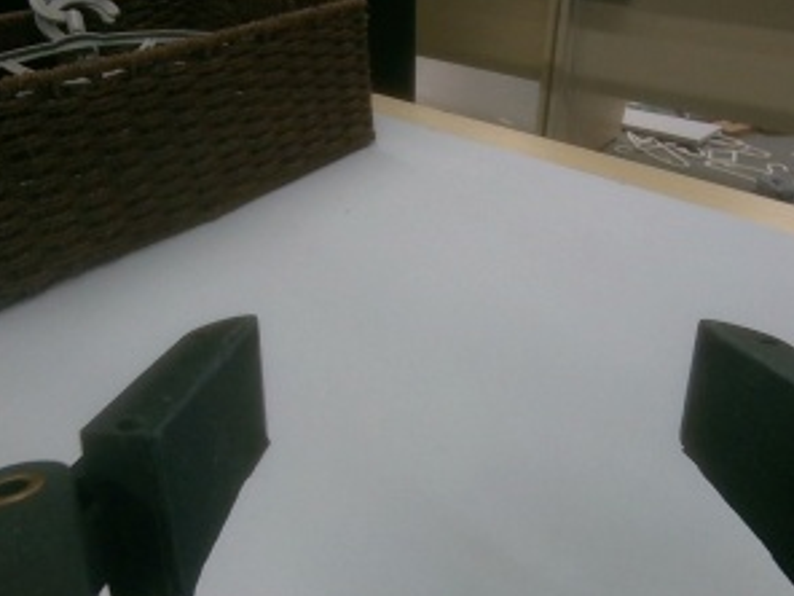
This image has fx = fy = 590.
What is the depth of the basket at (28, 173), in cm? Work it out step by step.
Actual size: about 11.6 cm
Opposite edges: (72, 62), (150, 242)
Size in pixels = sqrt((150 - 72)^2 + (242 - 62)^2) = 196 px
Distance from the camera = focal length * actual size / size in pixels = 590 * 11.6 / 196 = 34.9 cm
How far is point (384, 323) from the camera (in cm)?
33.0
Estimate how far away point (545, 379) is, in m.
0.29
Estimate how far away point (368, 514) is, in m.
0.23
